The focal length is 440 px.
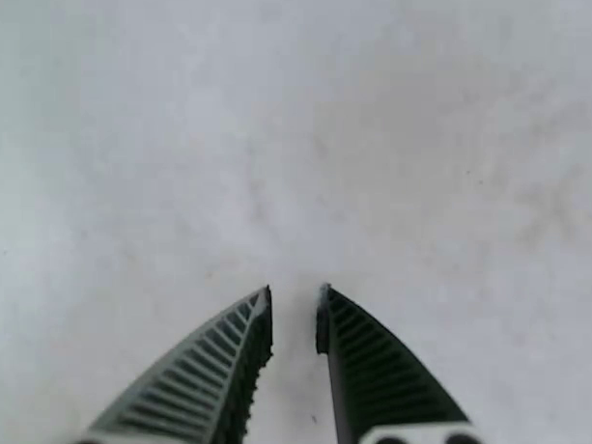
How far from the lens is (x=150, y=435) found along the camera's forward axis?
80 mm

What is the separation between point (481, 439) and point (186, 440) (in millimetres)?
53

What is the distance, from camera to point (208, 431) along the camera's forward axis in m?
0.083

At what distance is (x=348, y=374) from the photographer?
3.83 inches

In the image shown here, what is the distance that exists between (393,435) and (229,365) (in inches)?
1.61

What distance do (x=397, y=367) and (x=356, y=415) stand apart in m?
0.016

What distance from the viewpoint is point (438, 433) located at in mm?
77

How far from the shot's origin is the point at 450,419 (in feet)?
0.270

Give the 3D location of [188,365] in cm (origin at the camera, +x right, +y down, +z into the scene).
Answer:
(-2.4, 3.3, 10.0)

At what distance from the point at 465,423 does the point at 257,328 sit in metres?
0.056

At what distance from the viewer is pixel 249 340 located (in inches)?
4.32

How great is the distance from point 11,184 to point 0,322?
58 millimetres

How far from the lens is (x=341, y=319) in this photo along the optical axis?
11.9cm

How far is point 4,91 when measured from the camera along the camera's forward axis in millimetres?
175

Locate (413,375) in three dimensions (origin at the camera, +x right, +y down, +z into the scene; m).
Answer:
(0.025, 0.033, 0.094)

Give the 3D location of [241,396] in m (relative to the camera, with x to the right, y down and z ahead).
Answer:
(-0.012, 0.039, 0.098)

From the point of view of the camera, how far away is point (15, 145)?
174mm
